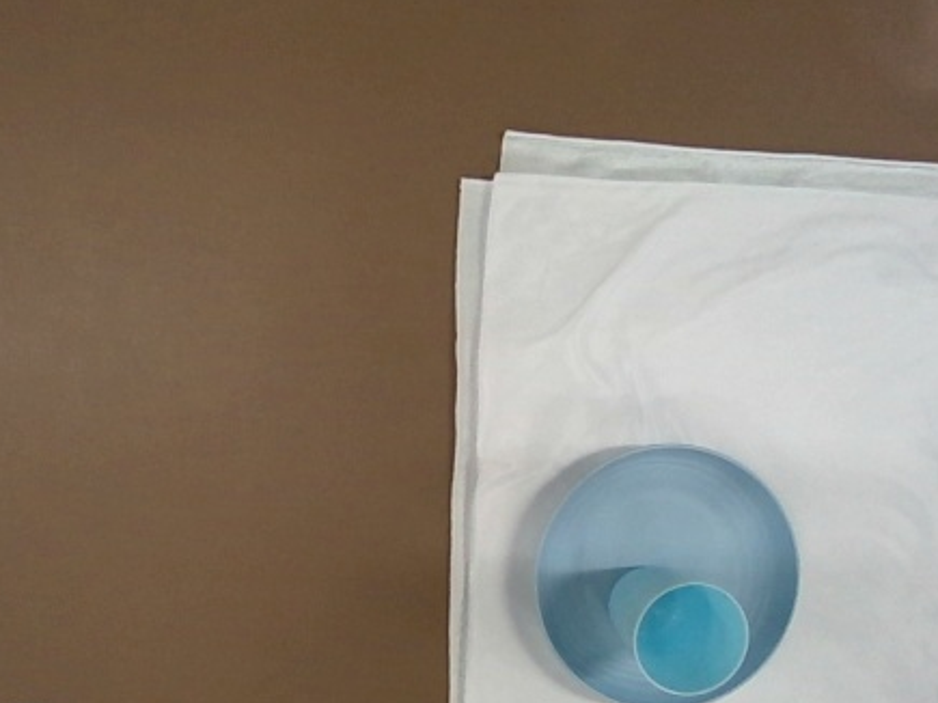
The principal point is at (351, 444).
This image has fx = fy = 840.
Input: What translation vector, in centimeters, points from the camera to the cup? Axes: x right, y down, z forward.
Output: (23.4, 13.0, 59.0)
